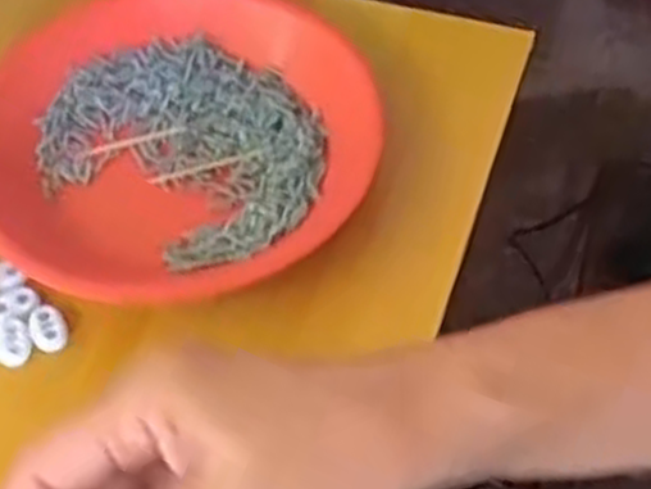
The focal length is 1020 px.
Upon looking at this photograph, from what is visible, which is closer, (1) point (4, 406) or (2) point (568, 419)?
(2) point (568, 419)

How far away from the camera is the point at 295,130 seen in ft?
1.608

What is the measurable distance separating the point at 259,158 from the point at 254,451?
23.1cm

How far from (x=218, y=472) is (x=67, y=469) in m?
0.044

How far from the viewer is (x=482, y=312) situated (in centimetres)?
107.2

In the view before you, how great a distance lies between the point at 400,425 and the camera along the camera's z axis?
282 mm

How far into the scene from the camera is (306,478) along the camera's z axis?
27.5cm

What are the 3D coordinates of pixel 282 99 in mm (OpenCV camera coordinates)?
(-21, -71, 505)

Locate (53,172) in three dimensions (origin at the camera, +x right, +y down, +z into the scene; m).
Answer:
(-0.132, -0.035, 0.491)

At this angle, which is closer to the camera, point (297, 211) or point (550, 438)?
point (550, 438)

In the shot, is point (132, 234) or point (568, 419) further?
point (132, 234)

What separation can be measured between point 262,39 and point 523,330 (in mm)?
270

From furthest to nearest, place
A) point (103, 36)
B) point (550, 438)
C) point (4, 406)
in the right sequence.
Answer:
point (103, 36), point (4, 406), point (550, 438)

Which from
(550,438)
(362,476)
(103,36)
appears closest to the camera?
(362,476)

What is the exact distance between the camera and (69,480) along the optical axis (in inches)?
11.11

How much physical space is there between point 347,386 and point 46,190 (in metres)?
0.253

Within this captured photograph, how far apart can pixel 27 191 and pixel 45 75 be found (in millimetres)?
73

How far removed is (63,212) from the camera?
0.477m

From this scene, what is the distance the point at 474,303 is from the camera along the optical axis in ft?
3.499

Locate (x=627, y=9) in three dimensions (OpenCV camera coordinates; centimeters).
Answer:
(35.8, -27.8, 123.7)

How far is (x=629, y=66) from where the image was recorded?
132.0cm

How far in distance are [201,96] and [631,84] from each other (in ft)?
3.162

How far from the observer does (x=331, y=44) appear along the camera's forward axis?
1.677 feet
